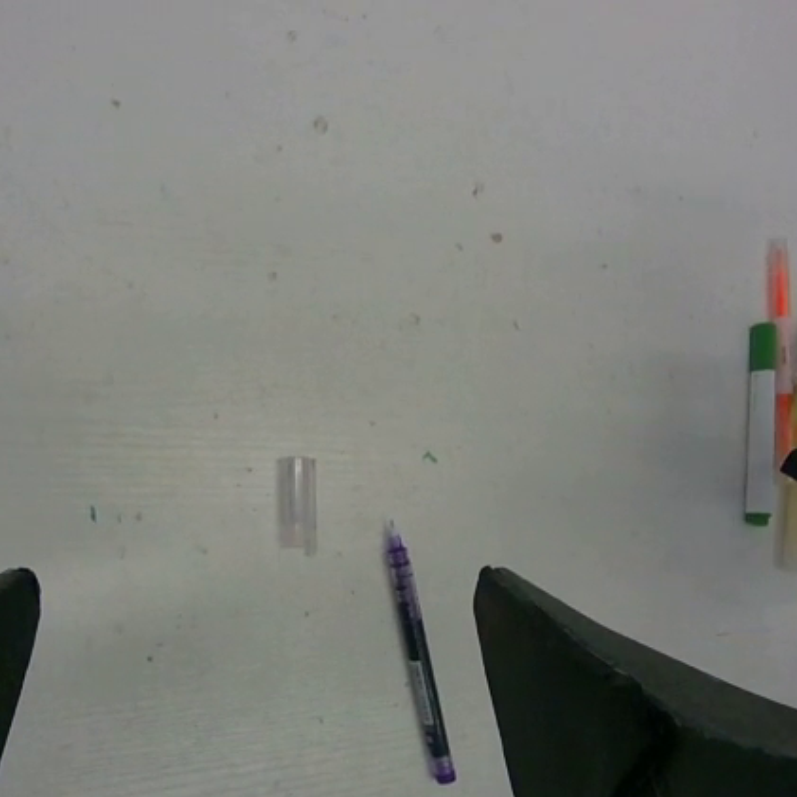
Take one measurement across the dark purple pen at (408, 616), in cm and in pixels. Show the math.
Physical size ≈ 12.1 cm
Edges: (389, 523), (444, 782)
Size in the image = √((444 − 389)² + (782 − 523)²) = 265 px
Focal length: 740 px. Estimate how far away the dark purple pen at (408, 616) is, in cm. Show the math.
Distance = focal length × physical size / size in the image = 740 × 12.1 / 265 = 33.8 cm
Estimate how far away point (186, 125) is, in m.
0.34
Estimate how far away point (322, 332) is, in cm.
34.8
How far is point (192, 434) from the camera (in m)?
0.32
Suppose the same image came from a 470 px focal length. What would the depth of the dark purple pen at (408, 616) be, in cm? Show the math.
Distance = focal length × physical size / size in the image = 470 × 12.1 / 265 = 21.5 cm
